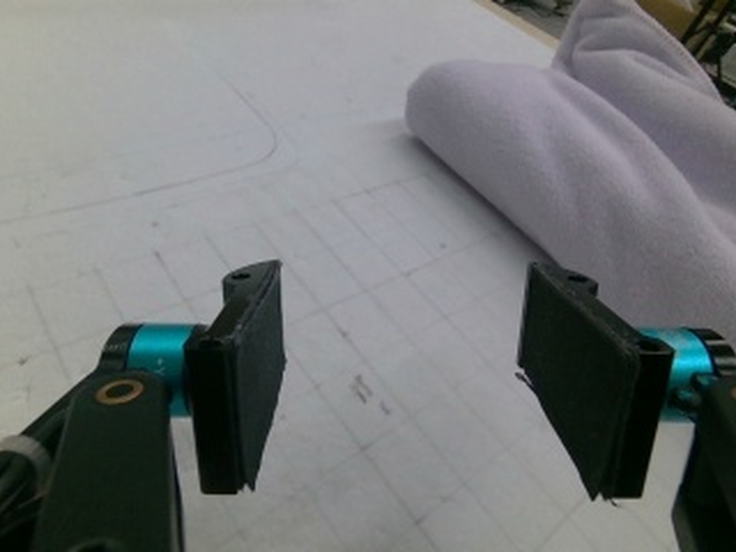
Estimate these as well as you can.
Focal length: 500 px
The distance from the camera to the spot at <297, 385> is 152 mm.
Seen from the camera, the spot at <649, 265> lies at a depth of 190 mm.
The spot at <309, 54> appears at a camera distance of 316 mm.
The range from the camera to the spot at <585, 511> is 149 mm.
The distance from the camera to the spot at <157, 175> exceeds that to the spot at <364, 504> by 68 mm.
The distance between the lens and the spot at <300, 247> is 193 mm.
